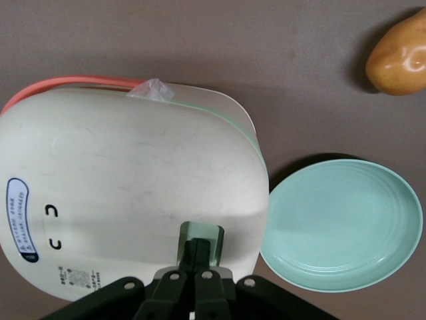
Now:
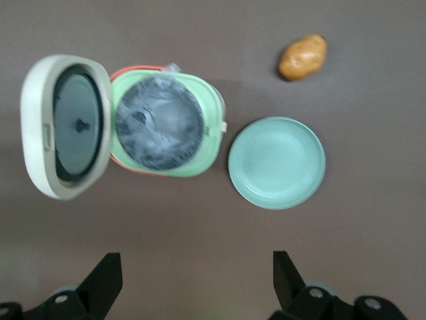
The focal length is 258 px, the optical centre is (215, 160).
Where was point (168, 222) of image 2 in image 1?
hidden
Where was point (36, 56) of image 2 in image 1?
out of view
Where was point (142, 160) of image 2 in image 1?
hidden
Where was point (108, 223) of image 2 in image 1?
hidden
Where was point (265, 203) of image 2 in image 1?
[312, 285]
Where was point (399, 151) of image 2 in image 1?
out of view
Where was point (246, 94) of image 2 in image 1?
[295, 112]
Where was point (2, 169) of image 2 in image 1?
out of view
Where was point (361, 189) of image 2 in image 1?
out of view
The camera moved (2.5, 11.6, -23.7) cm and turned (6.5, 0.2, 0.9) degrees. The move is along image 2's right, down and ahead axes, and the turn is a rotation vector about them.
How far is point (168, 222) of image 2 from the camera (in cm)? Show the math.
In image 1: hidden, so can't triangulate
Estimated depth ≈ 62.8 cm
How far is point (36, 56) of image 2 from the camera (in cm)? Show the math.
In image 1: out of view, so can't triangulate
Estimated depth ≈ 56.9 cm
